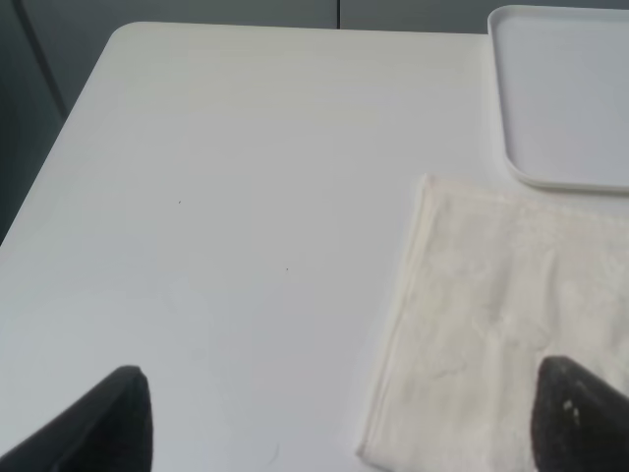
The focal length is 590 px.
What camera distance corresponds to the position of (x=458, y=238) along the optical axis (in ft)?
1.569

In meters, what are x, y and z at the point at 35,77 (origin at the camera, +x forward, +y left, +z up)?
(0.862, 0.407, 0.232)

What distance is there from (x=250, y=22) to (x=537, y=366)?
1.859 ft

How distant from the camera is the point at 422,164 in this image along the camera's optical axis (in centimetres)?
53.6

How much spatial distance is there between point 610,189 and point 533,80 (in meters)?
0.153

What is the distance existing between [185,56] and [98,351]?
0.345 m

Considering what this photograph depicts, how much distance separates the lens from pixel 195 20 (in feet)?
2.534

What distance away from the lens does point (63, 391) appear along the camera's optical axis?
0.399 m

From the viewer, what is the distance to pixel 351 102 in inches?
23.20

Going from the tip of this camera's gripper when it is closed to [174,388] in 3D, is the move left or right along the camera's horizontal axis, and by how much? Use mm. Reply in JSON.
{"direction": "left", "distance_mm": 101}

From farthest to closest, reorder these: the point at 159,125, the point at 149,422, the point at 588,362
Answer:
the point at 159,125 > the point at 588,362 > the point at 149,422

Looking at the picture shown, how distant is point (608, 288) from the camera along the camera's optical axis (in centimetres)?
44.6

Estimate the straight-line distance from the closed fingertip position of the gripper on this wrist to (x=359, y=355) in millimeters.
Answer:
300

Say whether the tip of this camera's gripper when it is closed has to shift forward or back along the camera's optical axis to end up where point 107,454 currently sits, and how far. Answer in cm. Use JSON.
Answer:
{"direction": "back", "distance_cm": 2.4}

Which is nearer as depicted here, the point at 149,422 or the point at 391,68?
the point at 149,422

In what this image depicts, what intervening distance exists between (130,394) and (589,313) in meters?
0.396

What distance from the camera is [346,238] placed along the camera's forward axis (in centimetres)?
48.3

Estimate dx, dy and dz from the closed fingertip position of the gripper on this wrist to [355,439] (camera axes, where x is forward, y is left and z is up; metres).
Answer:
(0.259, -0.019, -0.097)

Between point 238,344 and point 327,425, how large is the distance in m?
0.086

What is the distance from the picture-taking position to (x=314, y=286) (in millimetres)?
455

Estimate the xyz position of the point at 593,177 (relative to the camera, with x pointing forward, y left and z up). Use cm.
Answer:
(51.5, -23.4, 5.3)

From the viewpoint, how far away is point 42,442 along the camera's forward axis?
0.090m

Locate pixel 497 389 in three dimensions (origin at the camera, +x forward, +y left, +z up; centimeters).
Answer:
(39.6, -11.7, -9.9)

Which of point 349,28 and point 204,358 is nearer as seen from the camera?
point 204,358

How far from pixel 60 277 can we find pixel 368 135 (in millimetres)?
293

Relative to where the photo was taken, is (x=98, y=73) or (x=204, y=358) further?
(x=98, y=73)

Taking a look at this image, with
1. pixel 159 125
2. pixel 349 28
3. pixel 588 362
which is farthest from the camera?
pixel 349 28
